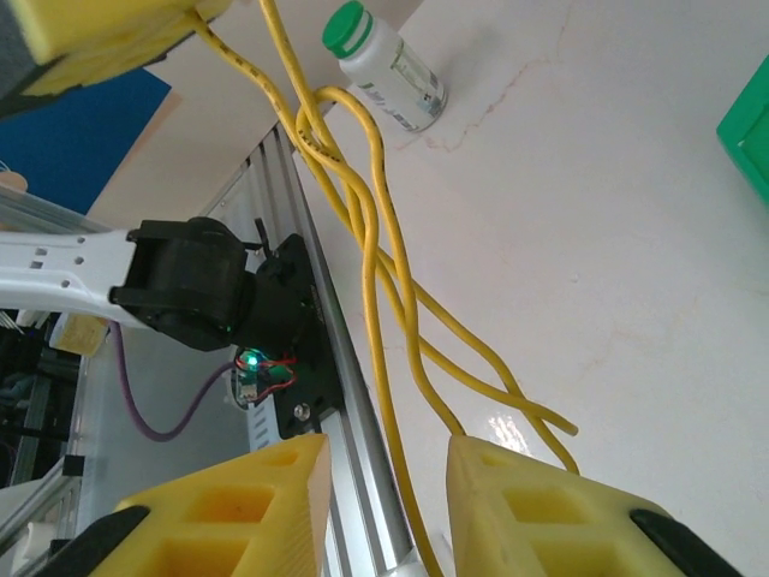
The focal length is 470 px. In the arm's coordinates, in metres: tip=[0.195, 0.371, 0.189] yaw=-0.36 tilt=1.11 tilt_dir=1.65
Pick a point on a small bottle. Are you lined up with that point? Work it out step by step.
Small bottle: at (375, 57)
Going straight down, the gripper lands at: (638, 500)
Offset right in the image: about -0.092 m
Offset up in the image: about 0.298 m
Image right, in the arm's axes = (cos(yaw), sin(yaw)) = (cos(-0.36), sin(-0.36)) = (0.936, -0.352)
Image up, in the arm's axes = (-sin(yaw), cos(yaw)) = (0.352, 0.936)
Move = offset right * image right + offset up * image up = -0.092 * (0.936, -0.352) + 0.298 * (0.352, 0.936) = (0.019, 0.311) m
New position = tip + move = (0.195, 0.371) + (0.019, 0.311) = (0.214, 0.682) m
Length of the move = sqrt(0.019^2 + 0.311^2) = 0.312 m
Lined up (within 0.02 m)? 0.312 >= 0.02, so no
